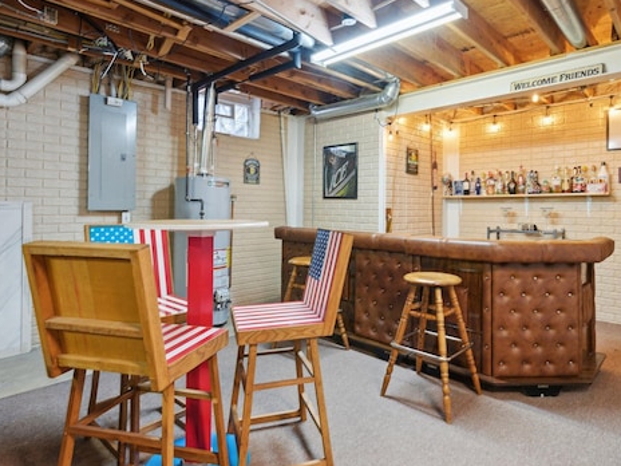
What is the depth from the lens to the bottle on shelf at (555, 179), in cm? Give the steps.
Opposite edges: (556, 166), (556, 193)
Physical size across the line of sight ≈ 33.4 cm
Apparent size = 193 - 166 = 27 px
Focal length ≈ 390 px
Depth = focal length × physical size / apparent size = 390 × 33.4 / 27 = 482.4 cm
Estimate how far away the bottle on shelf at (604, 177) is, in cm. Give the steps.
Opposite edges: (601, 161), (606, 193)
Physical size across the line of sight ≈ 37.9 cm
Apparent size = √((606 - 601)² + (193 - 161)²) = 32 px
Depth = focal length × physical size / apparent size = 390 × 37.9 / 32 = 461.9 cm
